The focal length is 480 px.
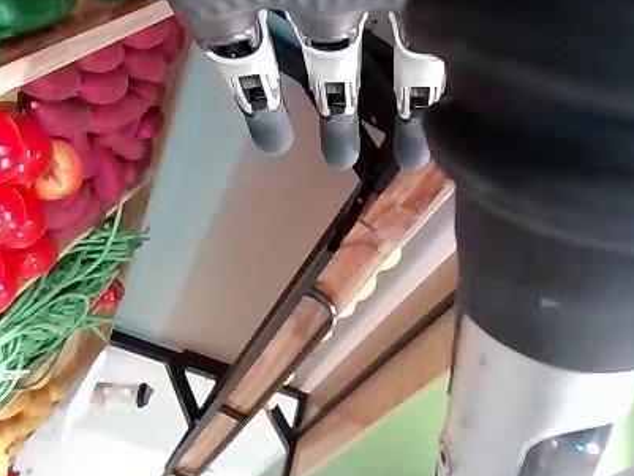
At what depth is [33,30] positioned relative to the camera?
1.556 feet

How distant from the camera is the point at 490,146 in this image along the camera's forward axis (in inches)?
2.55

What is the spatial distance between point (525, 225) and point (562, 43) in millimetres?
25

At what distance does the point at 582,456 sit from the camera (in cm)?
8.3

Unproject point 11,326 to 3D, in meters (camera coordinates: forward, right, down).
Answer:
(0.707, -0.403, 0.122)

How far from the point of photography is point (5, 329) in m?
0.697

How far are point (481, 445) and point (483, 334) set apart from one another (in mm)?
28

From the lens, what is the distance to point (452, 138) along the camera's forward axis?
0.230 ft

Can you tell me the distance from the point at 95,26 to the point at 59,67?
0.053 m

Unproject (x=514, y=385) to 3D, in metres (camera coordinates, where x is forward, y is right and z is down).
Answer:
(0.080, 0.036, 0.026)

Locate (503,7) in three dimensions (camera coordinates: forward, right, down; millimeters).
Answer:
(55, 22, -27)

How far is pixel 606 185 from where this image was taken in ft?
0.184

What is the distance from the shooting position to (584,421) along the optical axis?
0.078m

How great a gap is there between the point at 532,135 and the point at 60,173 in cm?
62.7

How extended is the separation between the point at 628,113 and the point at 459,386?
0.202 feet

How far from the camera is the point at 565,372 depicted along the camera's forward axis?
7.4 cm

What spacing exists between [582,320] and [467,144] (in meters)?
0.033

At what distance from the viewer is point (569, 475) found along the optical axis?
8.5 cm
